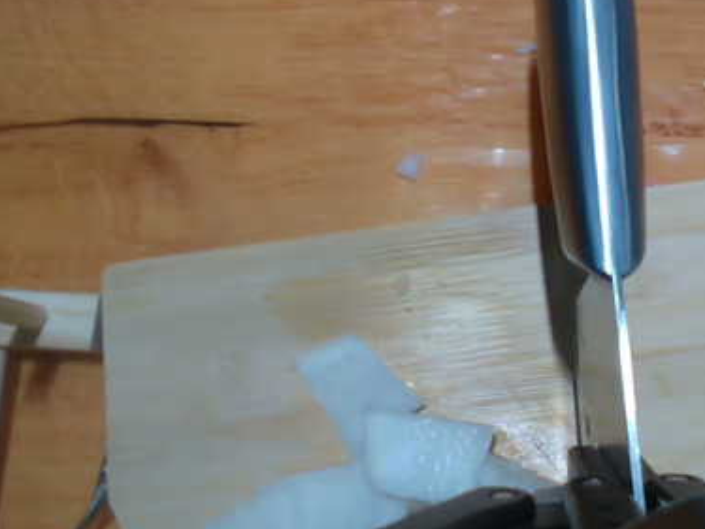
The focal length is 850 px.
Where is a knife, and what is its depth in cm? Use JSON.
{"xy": [607, 183], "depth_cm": 17.7}
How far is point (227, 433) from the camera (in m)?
0.274
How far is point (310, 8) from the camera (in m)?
0.324
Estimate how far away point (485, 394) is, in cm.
27.0
